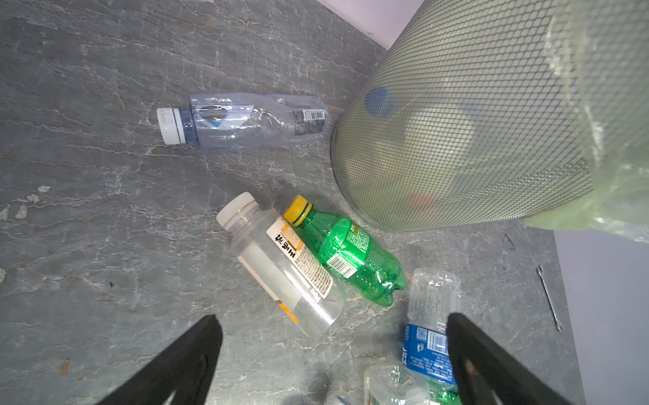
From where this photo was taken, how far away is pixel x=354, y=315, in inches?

Close to 11.6 inches.

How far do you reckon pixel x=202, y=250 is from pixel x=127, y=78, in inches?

About 7.4 inches apart.

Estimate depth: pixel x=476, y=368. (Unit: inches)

Roughly 2.9 inches.

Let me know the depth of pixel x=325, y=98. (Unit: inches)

Estimated at 14.2 inches.

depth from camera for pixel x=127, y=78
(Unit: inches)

Close to 9.5 inches.

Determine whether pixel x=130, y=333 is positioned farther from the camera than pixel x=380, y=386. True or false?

false

